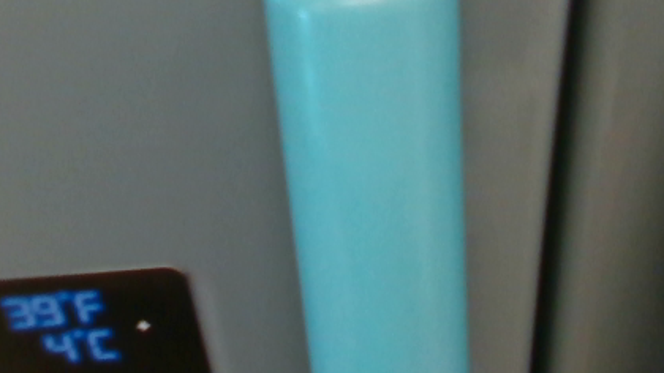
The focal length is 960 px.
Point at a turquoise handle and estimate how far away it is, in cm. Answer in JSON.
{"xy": [362, 7], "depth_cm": 10.6}
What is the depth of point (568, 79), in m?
0.126
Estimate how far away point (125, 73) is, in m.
0.128
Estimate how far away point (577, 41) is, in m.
0.122
